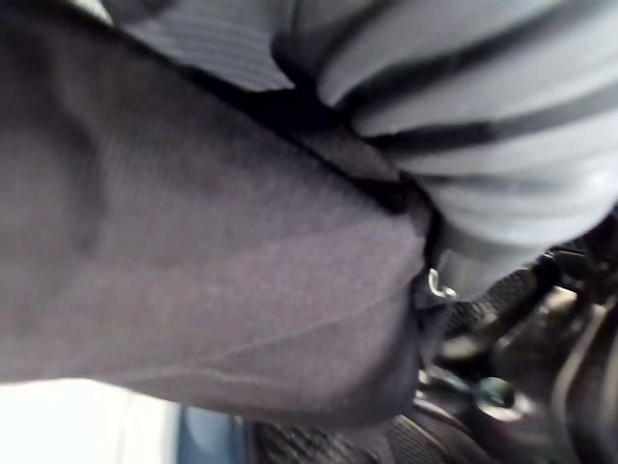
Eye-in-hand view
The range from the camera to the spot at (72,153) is 5 centimeters.
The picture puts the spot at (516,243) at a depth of 7 centimeters.
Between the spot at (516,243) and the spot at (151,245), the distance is 7 centimeters.
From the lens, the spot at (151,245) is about 6 centimeters away.
